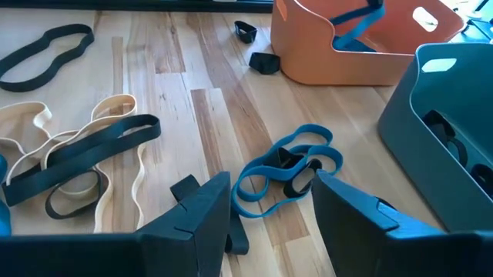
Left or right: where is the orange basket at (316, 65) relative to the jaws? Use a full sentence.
Relative to the gripper, the orange basket at (316, 65) is on the right.
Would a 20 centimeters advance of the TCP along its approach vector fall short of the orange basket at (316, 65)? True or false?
true
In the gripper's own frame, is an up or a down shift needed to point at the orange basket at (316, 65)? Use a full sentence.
In the end effector's frame, pointing straight at the orange basket at (316, 65) requires the gripper to move up.
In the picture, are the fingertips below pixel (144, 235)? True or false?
False.
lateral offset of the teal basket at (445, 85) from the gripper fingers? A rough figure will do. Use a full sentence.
The horizontal offset in the image from the tool tip to the teal basket at (445, 85) is 28 centimeters right.
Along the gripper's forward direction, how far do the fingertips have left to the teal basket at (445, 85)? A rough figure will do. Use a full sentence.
Moving straight along its axis, the tool tip reaches the level of the teal basket at (445, 85) after 28 centimeters.
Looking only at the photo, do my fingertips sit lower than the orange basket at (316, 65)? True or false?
True.
